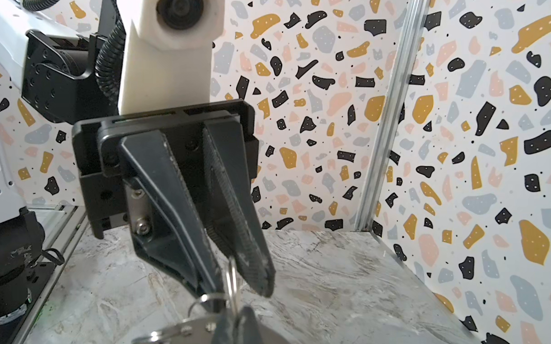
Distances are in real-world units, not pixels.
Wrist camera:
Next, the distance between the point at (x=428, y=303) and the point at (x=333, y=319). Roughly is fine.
22 centimeters
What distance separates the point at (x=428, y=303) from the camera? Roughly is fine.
66 centimeters
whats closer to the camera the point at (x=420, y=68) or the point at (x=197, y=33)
the point at (x=197, y=33)
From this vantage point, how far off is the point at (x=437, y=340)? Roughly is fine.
57 centimeters
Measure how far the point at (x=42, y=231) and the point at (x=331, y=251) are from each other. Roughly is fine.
58 centimeters
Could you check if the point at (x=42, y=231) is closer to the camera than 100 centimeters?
yes
